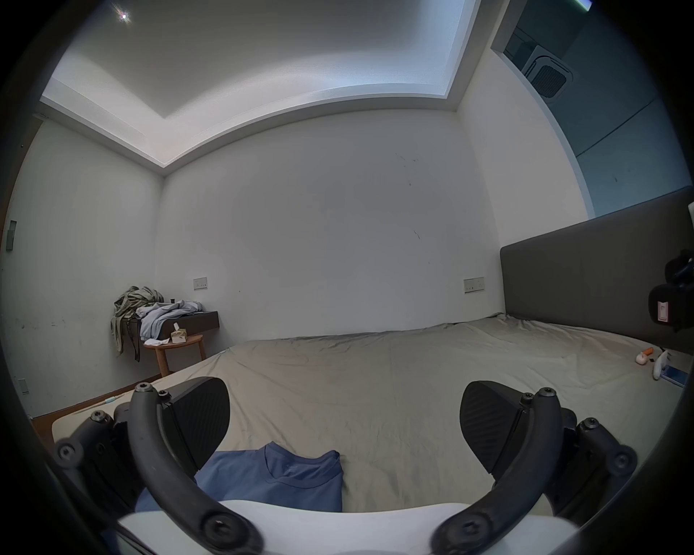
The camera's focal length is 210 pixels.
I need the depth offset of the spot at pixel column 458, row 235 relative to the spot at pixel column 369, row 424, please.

0.91 meters

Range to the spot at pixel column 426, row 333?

1.20 meters

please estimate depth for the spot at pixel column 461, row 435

0.31 meters

